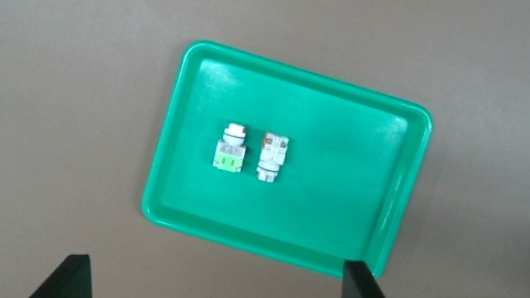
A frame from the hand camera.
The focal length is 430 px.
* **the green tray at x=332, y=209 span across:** 34.0 centimeters
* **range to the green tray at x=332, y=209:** 59.4 centimeters
